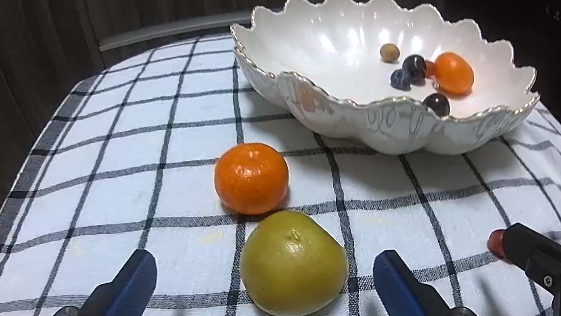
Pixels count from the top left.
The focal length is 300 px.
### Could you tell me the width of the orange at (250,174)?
The orange at (250,174): about 4.3 centimeters.

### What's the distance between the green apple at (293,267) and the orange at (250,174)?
Straight line: 6.8 centimeters.

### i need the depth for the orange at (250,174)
16.7 centimeters or so.

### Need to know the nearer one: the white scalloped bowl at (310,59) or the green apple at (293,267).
Going with the green apple.

